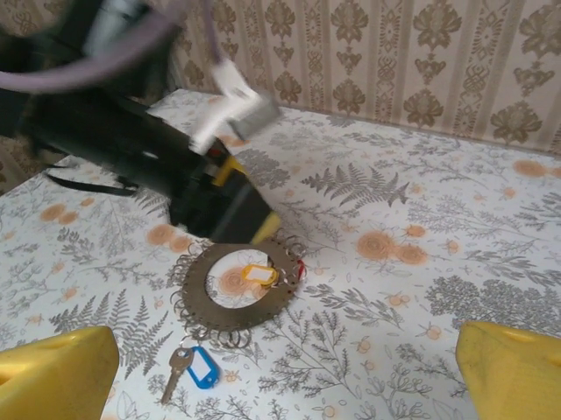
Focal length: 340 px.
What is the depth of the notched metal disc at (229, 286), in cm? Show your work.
Real size ~ 13.7 cm
Edges: (182, 291), (298, 280)
Size in pixels = sqrt((298 - 182)**2 + (291 - 280)**2) = 117 px
Depth = focal length * real size / size in pixels = 340 * 13.7 / 117 = 39.8 cm
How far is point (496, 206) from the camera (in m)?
0.440
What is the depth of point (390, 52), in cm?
56.9
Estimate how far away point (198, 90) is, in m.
0.893
